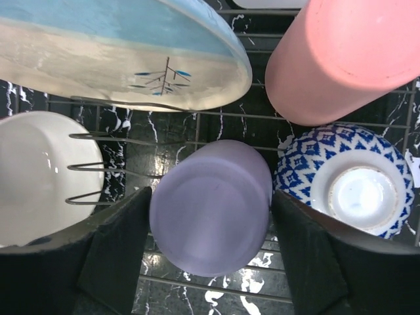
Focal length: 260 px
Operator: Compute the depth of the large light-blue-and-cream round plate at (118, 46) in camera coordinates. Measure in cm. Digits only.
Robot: 14.3
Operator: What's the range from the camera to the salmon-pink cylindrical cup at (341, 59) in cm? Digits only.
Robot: 11.2
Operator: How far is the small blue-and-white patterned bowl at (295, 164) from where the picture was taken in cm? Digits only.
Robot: 21.3
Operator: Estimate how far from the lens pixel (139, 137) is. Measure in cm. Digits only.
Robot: 28.8
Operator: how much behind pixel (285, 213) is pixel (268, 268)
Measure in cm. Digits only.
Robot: 15.8
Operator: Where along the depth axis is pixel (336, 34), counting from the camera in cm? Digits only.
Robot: 11.1
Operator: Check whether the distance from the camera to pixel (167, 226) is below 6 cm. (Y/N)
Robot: N
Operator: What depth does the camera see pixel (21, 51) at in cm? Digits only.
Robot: 16.1
